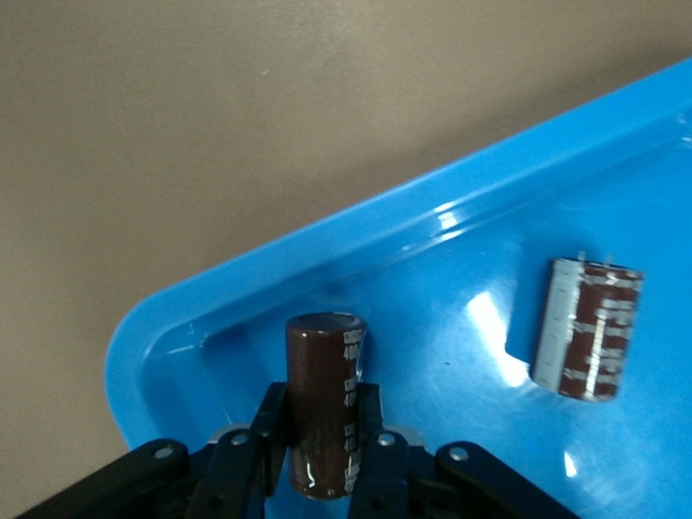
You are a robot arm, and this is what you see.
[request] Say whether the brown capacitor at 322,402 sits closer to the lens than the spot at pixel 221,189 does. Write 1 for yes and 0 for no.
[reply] 1
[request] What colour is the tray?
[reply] The tray is blue.
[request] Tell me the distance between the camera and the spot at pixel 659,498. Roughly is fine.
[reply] 0.17 metres.
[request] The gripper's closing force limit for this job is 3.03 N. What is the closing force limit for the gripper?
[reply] 3.03 N
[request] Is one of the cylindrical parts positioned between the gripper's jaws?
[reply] Yes, one of the cylinders is between the jaws.
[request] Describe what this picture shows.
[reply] A black gripper has its jaws around one brown cylindrical capacitor, while another lies in a blue plastic tray on a tan surface.
